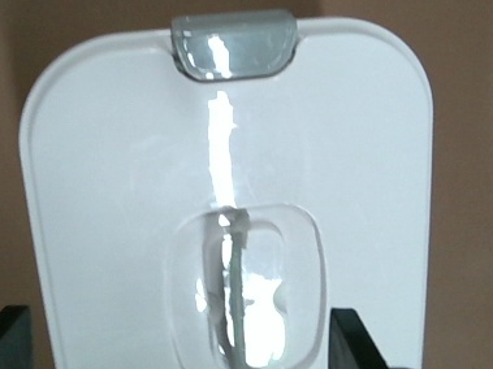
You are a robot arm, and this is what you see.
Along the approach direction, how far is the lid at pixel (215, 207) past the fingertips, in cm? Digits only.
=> 12.6
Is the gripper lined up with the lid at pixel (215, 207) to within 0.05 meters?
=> Yes.
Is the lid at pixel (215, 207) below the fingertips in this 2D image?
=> No.
